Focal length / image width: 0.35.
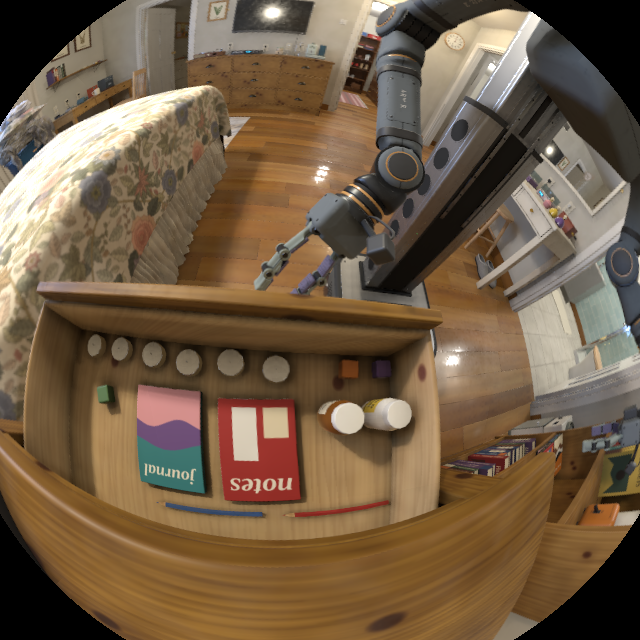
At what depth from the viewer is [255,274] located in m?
1.02

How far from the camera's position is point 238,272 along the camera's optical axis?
100.4 centimetres

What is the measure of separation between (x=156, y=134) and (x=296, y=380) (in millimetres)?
984

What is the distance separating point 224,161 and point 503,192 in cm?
164.8

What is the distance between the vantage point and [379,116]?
20.9 cm

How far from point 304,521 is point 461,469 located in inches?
31.58

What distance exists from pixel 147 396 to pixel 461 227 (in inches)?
30.10

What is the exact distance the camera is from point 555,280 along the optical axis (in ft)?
3.23

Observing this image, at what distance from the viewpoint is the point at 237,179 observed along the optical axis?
1.26m

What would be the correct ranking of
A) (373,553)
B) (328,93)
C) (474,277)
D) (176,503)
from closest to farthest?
(373,553), (176,503), (474,277), (328,93)

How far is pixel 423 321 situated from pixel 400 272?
0.52m

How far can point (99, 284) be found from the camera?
6.71 inches

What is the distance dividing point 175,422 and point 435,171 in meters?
0.68

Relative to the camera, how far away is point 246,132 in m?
1.59

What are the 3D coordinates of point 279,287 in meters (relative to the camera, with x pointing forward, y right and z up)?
(1.020, -0.186, 0.150)

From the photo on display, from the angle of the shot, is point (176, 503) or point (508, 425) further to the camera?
point (508, 425)

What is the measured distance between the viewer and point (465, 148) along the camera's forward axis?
286 mm

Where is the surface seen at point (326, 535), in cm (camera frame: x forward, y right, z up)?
(22.7, 1.0, -32.1)

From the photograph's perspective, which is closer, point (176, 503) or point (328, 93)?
point (176, 503)

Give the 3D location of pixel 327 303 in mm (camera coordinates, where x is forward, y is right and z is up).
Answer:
(222, 7, 16)

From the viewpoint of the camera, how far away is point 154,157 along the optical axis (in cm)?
52.6

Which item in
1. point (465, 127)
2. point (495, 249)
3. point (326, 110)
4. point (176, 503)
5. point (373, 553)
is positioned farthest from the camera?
point (326, 110)

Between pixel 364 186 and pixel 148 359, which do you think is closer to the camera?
pixel 364 186
